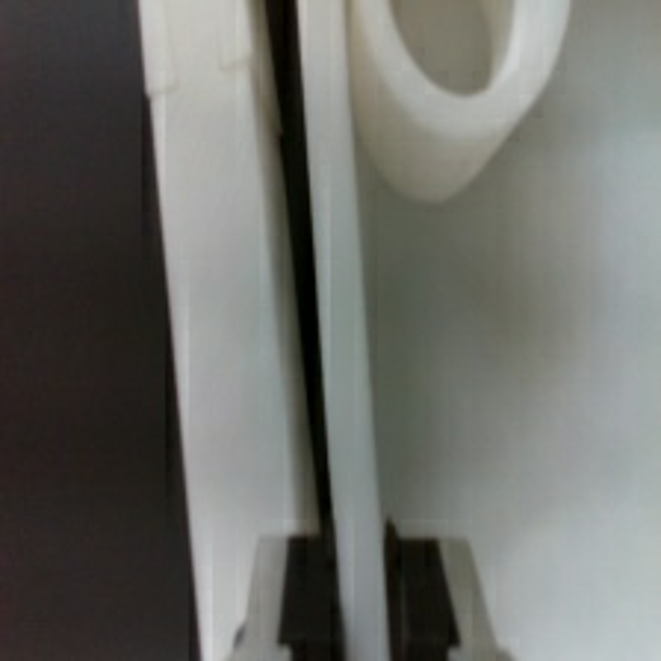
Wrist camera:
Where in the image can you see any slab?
<509, 414>
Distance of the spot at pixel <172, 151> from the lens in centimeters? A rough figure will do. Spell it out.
nine centimetres
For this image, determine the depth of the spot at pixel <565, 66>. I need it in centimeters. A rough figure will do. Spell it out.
eight centimetres
